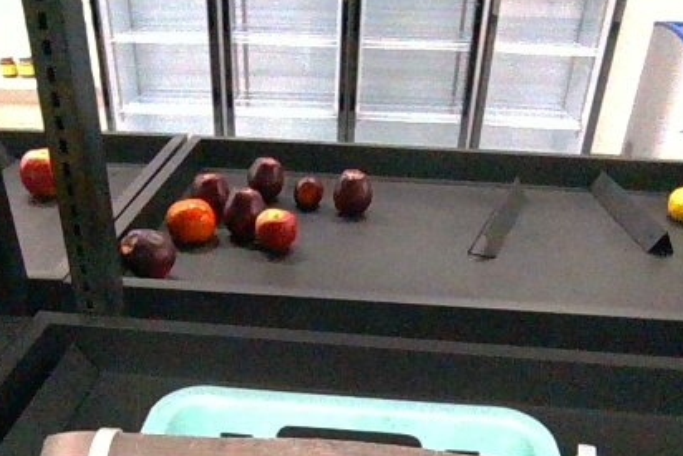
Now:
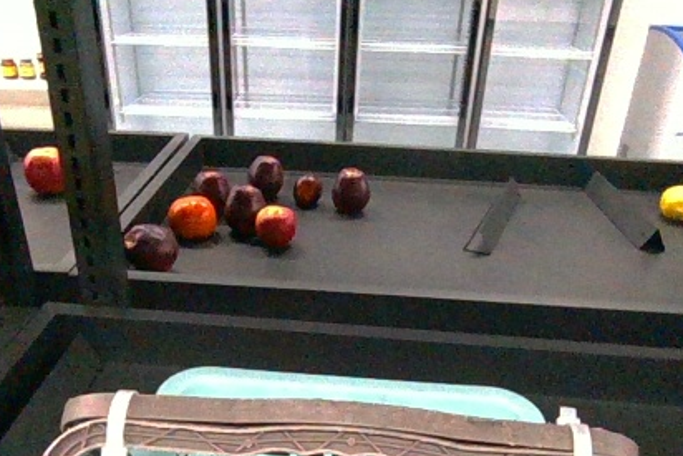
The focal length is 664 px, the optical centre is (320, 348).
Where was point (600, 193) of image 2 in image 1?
[607, 193]
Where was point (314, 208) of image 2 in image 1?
[315, 210]
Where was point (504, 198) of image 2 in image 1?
[508, 199]
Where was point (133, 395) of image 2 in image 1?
[116, 433]
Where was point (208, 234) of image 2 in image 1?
[206, 238]
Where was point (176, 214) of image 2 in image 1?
[174, 218]
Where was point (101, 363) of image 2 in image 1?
[97, 374]
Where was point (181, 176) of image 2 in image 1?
[180, 178]
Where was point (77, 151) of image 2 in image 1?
[68, 156]
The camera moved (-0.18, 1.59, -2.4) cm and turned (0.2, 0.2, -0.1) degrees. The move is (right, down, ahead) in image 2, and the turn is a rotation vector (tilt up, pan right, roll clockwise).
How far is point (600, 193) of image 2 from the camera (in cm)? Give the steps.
Same point in image 1: (607, 193)
Lens distortion: small
Without the rotation = (607, 193) rotated by (-0.2, -0.2, 0.1) degrees = (604, 196)
Shift in x = 604 - 600 = 4 px, too small to triangulate
Depth by eye ≈ 142.2 cm
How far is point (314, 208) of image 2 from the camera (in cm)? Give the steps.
Same point in image 1: (315, 210)
Lens distortion: small
Without the rotation = (315, 210) rotated by (-0.2, -0.2, 0.1) degrees = (313, 212)
Shift in y = 212 - 208 = 4 px, too small to triangulate
Depth by eye ≈ 138.3 cm
